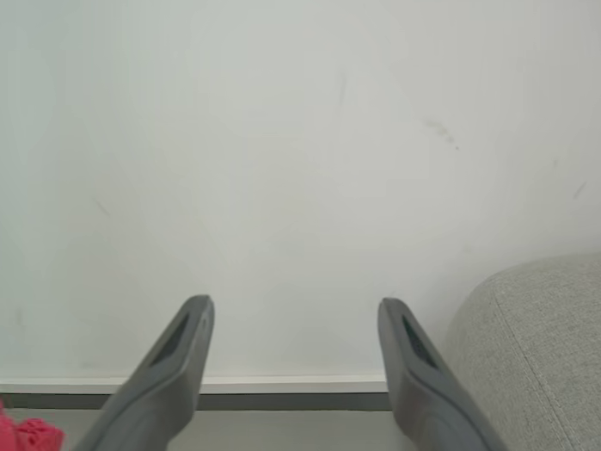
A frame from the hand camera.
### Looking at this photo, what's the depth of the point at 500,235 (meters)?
It's about 0.526m away.

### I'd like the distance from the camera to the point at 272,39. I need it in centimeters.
It's about 46.9cm away.

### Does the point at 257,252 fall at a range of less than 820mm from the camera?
yes

